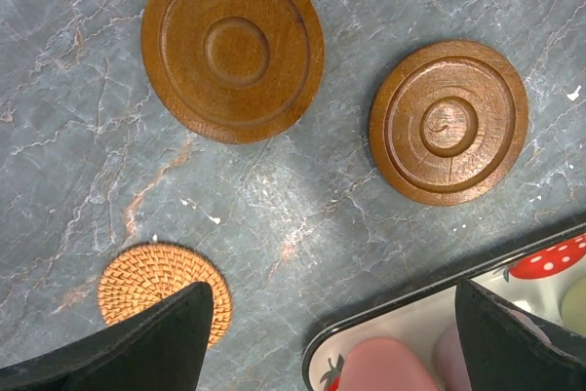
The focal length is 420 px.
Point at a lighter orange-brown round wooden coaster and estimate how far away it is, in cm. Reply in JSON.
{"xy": [231, 51], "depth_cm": 25.9}
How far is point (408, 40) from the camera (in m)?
0.270
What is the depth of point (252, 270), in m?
0.320
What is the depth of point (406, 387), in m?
0.281
